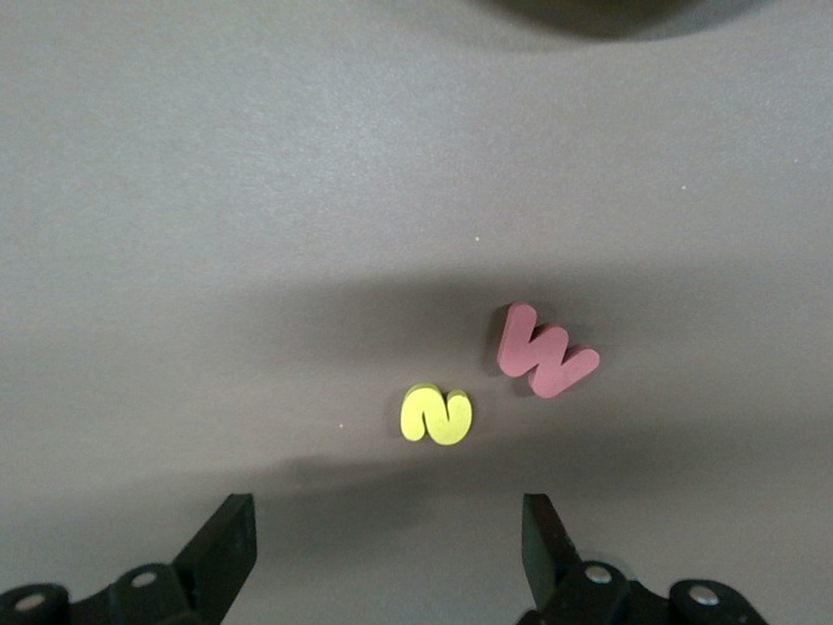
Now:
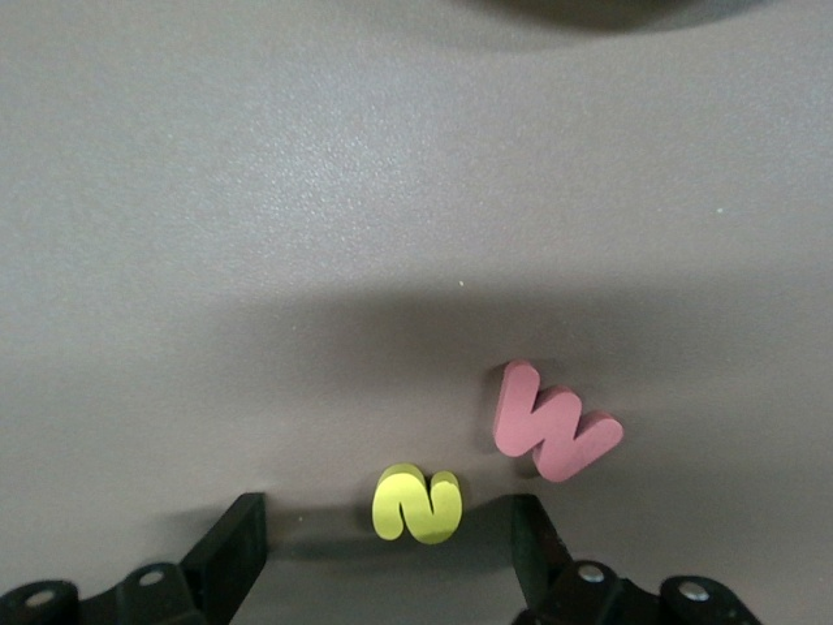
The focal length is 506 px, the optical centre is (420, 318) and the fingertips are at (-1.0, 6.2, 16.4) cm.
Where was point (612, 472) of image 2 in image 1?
[590, 392]
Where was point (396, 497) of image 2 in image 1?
[419, 407]
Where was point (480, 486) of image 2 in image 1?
[486, 402]
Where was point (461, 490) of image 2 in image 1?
[471, 403]
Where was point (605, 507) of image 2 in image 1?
[583, 420]
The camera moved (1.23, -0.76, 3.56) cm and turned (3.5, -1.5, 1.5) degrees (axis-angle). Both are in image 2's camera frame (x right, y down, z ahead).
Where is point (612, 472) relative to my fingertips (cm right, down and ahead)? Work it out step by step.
Match in image 1: (590, 392)
Lens distortion: small
Without the rotation = (590, 392) rotated by (-3.5, 1.5, -1.5) degrees = (609, 420)
Parallax in y = 420 - 472 = -52 px
Pixels from centre = 420 - 318 = 102 px
Depth = (focal length * move down - pixels from centre * move ahead) / parallax = (506 * (-0.76) - 102 * 3.56) / (-52) = (-384.56 - 363.12) / (-52) = -747.68 / (-52) = 14.4 cm
Right of the camera = (x - centre x) * depth / focal length = (612 - 420) * 14.4 / 506 = 5.5 cm
Down from the camera = (y - centre y) * depth / focal length = (472 - 318) * 14.4 / 506 = 4.4 cm
Offset = (right, down, depth) - fingertips = (5.5, 4.4, 14.4) - (-1.0, 6.2, 16.4) = (6.5, -1.8, -2.0) cm
Is that point where the fingertips would close? no
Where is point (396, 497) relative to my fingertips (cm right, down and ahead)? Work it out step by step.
Match in image 1: (419, 407)
Lens distortion: small
Without the rotation = (419, 407) rotated by (-3.5, 1.5, -1.5) degrees = (435, 439)
Parallax in y = 439 - 497 = -58 px
Pixels from centre = 439 - 318 = 121 px
Depth = (focal length * move down - pixels from centre * move ahead) / parallax = (506 * (-0.76) - 121 * 3.56) / (-58) = (-384.56 - 430.76) / (-58) = -815.32 / (-58) = 14.1 cm
Right of the camera = (x - centre x) * depth / focal length = (396 - 420) * 14.1 / 506 = -0.7 cm
Down from the camera = (y - centre y) * depth / focal length = (497 - 318) * 14.1 / 506 = 5.0 cm
Offset = (right, down, depth) - fingertips = (-0.7, 5.0, 14.1) - (-1.0, 6.2, 16.4) = (0.3, -1.2, -2.3) cm
Is that point where the fingertips would close? maybe
